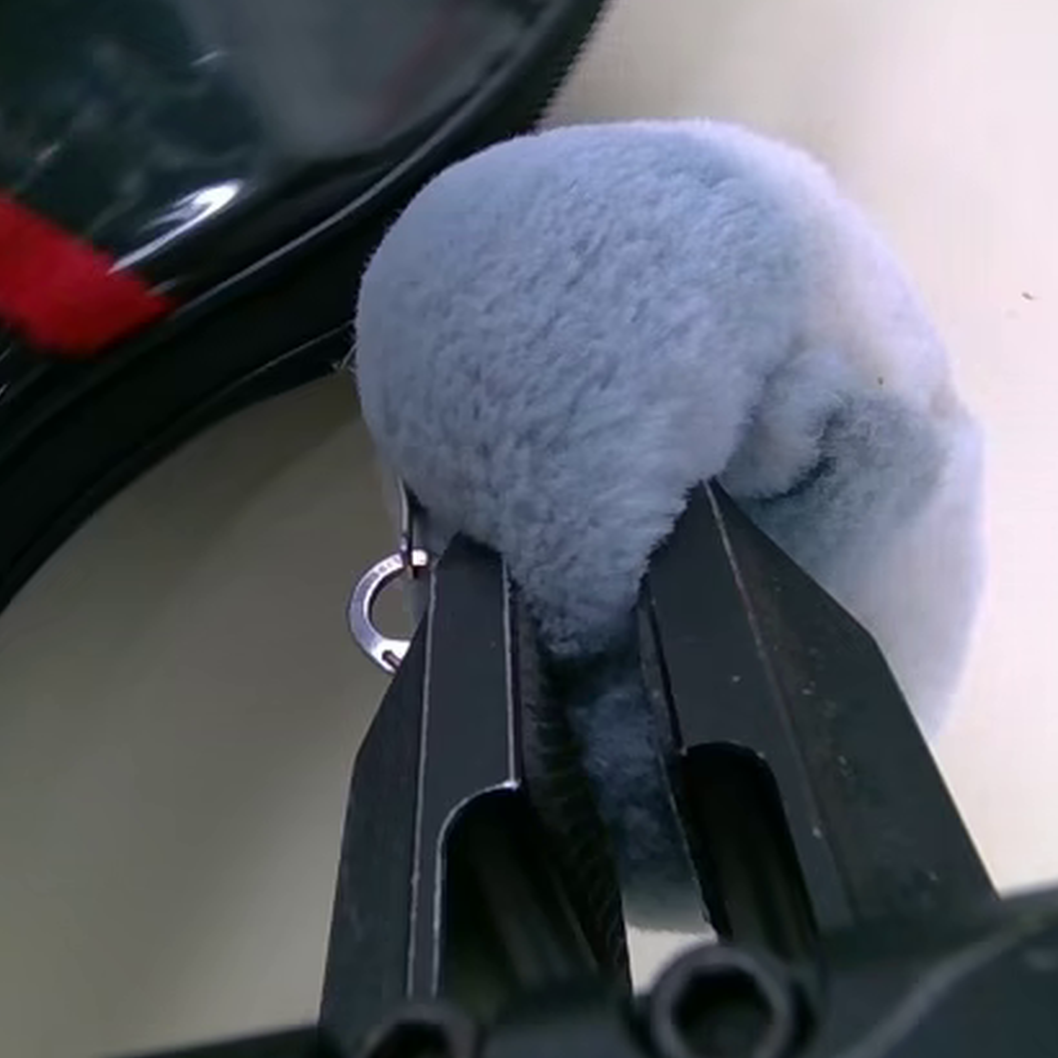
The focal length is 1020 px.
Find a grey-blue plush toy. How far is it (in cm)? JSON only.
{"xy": [661, 383], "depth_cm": 7.7}
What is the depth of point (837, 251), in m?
0.088
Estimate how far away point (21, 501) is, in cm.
11.9
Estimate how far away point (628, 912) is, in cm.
7.8
